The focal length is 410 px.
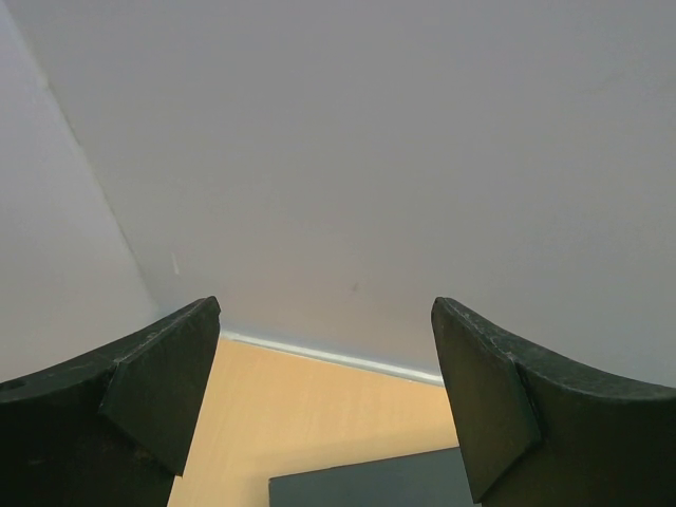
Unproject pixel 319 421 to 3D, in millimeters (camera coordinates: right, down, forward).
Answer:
(-22, 165, 418)

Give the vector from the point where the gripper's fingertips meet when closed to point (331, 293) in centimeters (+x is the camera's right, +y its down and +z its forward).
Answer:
(-0.3, 1.5, 23.3)

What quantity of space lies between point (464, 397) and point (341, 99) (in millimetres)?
177

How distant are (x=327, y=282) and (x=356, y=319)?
60 millimetres

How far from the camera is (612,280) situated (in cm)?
29.8

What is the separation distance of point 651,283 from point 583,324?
0.066 metres

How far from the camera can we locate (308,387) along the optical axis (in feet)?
1.442

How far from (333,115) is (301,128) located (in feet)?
0.075

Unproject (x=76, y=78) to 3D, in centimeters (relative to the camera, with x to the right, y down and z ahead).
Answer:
(-16.4, -11.2, 25.4)

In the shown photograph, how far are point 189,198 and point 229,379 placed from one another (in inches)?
8.18

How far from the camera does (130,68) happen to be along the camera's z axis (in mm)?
242

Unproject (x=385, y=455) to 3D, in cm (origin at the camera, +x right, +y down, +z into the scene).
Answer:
(4.3, 19.4, 40.5)

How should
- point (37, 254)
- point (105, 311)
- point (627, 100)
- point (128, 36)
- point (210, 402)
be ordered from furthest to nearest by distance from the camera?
point (210, 402) > point (105, 311) > point (37, 254) > point (128, 36) > point (627, 100)

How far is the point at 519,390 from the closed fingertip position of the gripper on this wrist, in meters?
0.081

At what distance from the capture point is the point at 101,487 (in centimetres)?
8.0

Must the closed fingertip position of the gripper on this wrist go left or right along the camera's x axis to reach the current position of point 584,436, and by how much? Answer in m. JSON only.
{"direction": "right", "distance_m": 0.041}

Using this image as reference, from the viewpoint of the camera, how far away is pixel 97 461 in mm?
77

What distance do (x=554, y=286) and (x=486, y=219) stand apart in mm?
89

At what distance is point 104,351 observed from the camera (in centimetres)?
9.3

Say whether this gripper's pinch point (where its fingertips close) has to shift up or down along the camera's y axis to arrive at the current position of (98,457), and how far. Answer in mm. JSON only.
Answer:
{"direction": "down", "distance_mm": 22}

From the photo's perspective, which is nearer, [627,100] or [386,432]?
[627,100]

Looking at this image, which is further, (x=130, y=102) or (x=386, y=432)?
(x=386, y=432)

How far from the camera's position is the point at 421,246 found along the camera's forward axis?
312 millimetres

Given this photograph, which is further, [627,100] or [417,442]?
[417,442]

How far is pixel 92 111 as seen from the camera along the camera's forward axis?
271mm

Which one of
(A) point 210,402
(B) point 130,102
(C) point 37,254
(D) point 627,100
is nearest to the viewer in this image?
(D) point 627,100

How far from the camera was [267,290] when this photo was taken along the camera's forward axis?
1.310ft
